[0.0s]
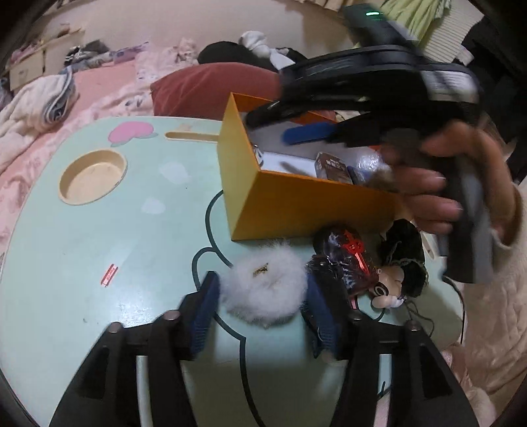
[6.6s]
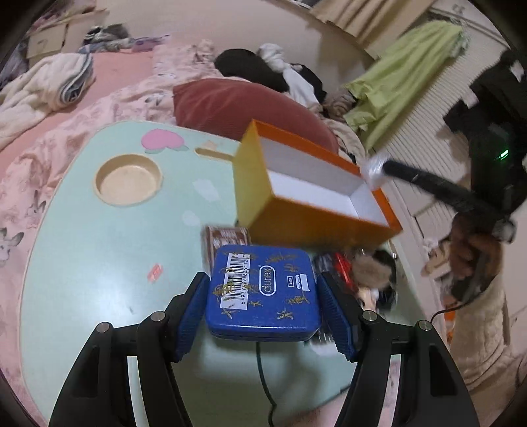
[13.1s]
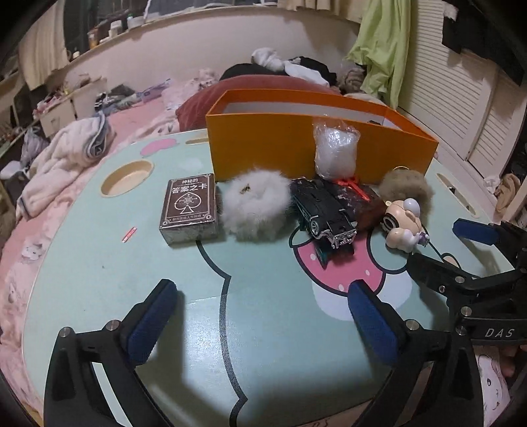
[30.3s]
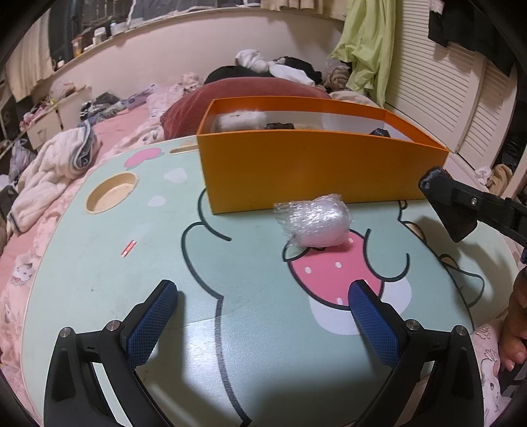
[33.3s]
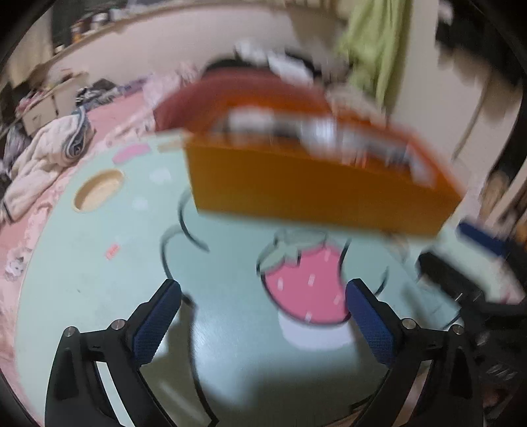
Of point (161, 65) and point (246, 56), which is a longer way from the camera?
point (161, 65)

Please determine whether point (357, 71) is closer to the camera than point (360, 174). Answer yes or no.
no

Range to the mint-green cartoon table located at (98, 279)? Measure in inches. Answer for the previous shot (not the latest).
5

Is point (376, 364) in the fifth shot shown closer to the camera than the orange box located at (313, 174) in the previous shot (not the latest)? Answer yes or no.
yes

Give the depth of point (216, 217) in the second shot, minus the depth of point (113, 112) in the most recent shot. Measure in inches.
-20

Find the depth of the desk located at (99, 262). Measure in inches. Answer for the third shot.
5

